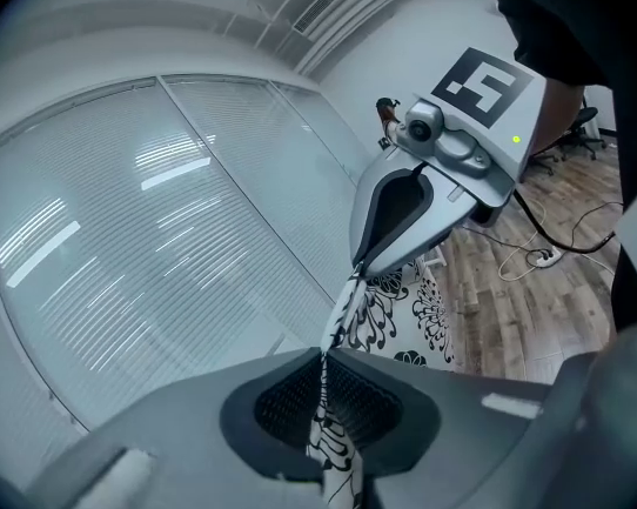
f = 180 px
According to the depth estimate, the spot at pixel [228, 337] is 57.7 cm from the camera.
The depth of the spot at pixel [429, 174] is 12.1 cm.
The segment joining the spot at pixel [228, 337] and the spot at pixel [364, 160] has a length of 231.2 cm.
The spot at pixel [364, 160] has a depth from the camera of 207.1 cm.
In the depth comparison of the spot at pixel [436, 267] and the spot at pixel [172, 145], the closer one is the spot at pixel [172, 145].
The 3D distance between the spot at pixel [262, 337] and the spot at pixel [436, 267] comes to 152.8 cm.
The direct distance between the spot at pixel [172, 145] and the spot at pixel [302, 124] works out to 117.3 cm.
